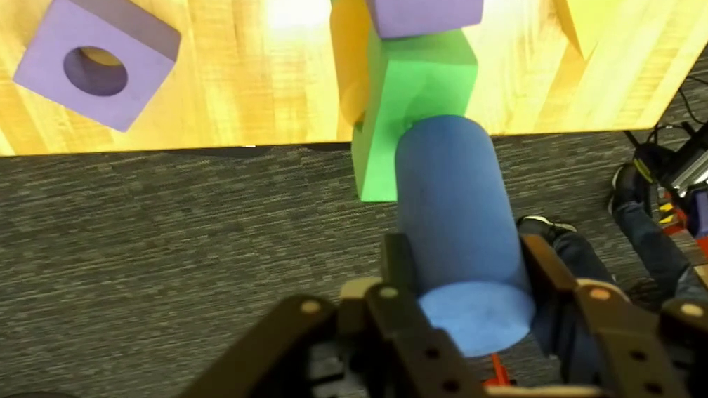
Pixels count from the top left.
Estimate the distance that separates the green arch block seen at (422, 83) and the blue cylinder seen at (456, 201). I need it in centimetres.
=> Approximately 5.5 centimetres.
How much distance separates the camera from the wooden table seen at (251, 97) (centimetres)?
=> Approximately 42.4 centimetres.
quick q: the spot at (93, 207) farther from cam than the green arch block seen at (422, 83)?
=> Yes.
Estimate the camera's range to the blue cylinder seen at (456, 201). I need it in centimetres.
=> Approximately 16.5 centimetres.
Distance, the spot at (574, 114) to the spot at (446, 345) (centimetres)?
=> Approximately 43.8 centimetres.
